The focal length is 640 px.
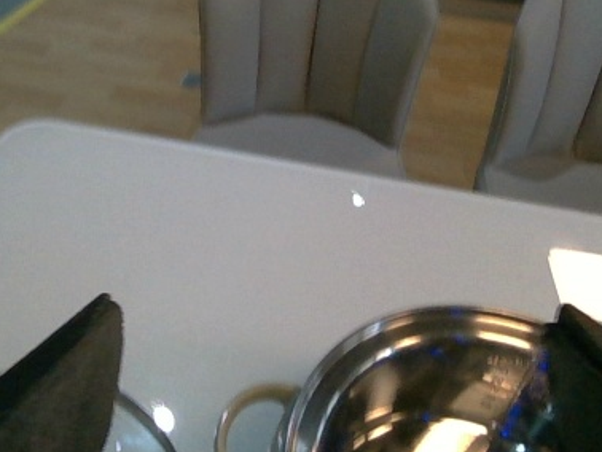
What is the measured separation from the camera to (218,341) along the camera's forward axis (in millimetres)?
543

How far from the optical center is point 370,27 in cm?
131.0

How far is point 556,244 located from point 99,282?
0.481 metres

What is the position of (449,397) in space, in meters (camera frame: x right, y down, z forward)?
(0.092, 0.106, 0.405)

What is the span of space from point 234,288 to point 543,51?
3.059 ft

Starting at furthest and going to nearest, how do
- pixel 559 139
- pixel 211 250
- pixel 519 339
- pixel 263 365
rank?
pixel 559 139 → pixel 211 250 → pixel 263 365 → pixel 519 339

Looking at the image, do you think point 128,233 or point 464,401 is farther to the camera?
point 128,233

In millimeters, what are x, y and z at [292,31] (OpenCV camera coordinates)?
(-19, -420, 1344)

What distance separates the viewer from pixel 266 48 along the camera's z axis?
4.452ft

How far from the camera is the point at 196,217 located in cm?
67.2

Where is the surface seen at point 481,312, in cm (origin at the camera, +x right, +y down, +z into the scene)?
(11.0, 5.2, 39.6)

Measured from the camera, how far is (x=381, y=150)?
4.481 ft

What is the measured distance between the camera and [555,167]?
55.53 inches

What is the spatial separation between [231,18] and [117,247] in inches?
30.80

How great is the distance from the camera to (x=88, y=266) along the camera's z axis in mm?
597

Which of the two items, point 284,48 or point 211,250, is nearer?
point 211,250

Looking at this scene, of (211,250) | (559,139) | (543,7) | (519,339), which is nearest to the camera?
(519,339)

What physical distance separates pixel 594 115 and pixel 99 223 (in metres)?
1.136

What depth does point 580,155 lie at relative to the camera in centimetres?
144.0

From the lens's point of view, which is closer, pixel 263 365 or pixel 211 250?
pixel 263 365

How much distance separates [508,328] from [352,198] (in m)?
0.355

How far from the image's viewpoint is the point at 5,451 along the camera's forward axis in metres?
0.067

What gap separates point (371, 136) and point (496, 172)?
276 mm
